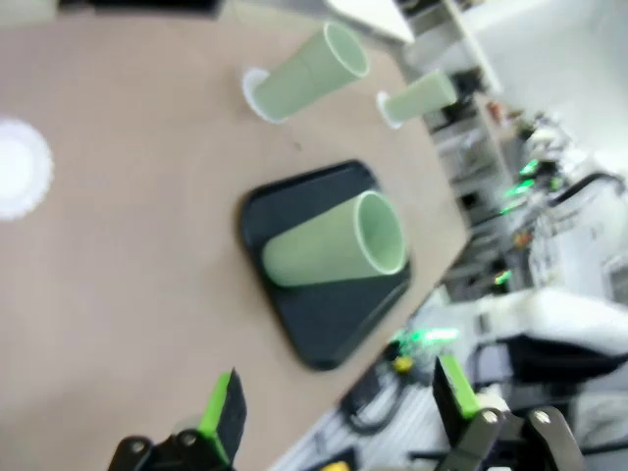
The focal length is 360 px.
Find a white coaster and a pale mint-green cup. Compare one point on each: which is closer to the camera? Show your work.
White coaster: pixel (253, 76), depth ≈ 50.6 cm
Pale mint-green cup: pixel (354, 240), depth ≈ 32.3 cm
Comparison: 32.3 < 50.6
Answer: pale mint-green cup
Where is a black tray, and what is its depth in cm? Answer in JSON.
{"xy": [328, 318], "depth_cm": 49.4}
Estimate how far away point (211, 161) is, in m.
0.419
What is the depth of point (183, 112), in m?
0.404
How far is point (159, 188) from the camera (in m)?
0.361
